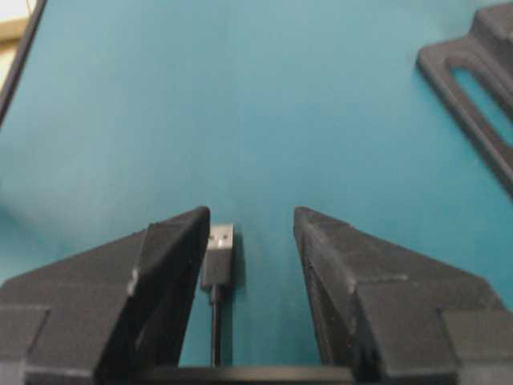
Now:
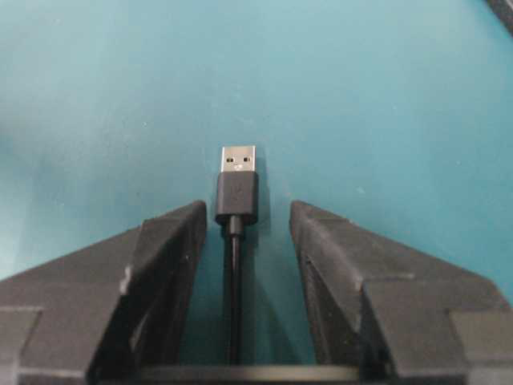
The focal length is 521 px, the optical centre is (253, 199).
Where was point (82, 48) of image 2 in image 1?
[91, 157]
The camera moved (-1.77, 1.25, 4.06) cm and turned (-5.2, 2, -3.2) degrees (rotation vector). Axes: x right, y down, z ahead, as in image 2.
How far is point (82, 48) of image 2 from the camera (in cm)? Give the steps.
In image 1: (91, 157)
Lens distortion: small
With the camera's turn undone = (91, 157) rotated by (5.2, -2, 3.2) degrees = (73, 98)
Shift in y = 98 - 48 = 50 px
Pixels from centre = 98 - 199 = -101 px
Depth = (focal length * move down - pixels from centre * move ahead) / shift = (521 * 1.25 - (-101) * 4.06) / 50 = (651.25 - (-410.06)) / 50 = 1061.31 / 50 = 21.2 cm
